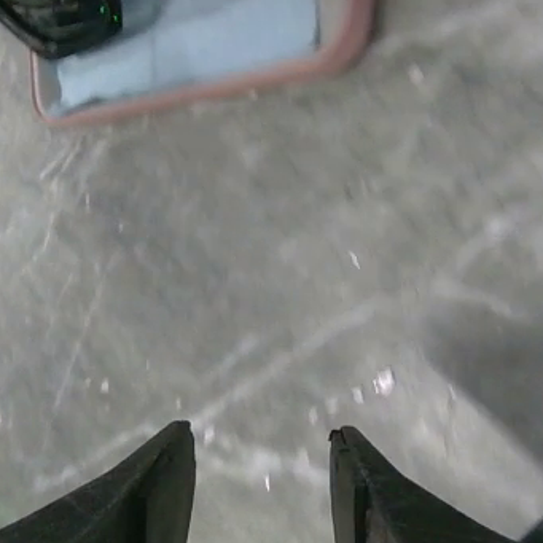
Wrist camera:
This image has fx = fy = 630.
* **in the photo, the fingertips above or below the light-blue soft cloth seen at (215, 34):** below
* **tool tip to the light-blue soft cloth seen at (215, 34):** 5.9 inches
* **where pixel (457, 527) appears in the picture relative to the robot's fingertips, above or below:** below
